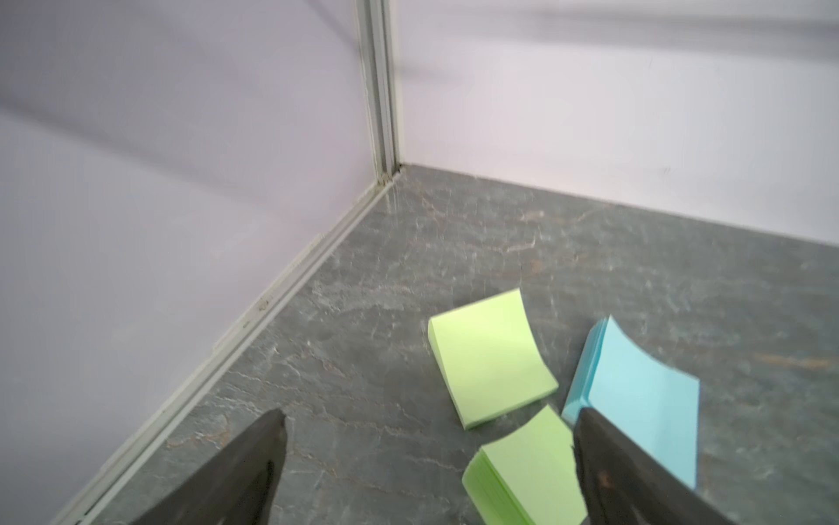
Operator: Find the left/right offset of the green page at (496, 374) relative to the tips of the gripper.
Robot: Right: 5.5 centimeters
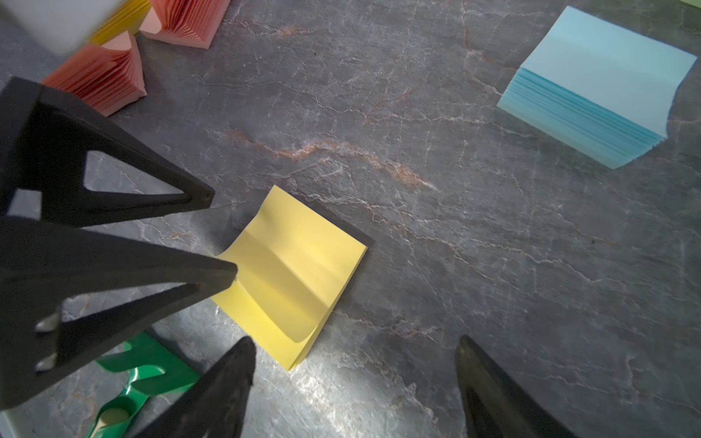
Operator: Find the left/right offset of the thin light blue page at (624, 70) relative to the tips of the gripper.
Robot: Right: 16.2 centimeters
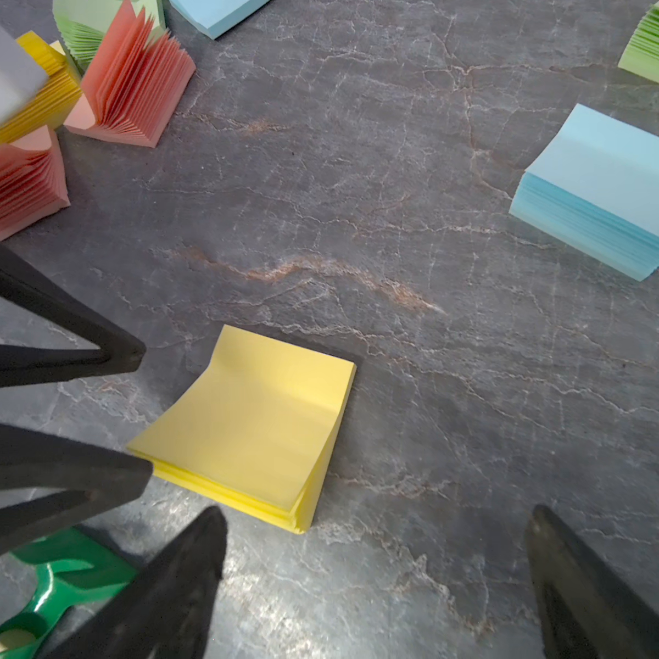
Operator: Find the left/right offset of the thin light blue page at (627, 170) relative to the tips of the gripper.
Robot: Right: 13.7 centimeters
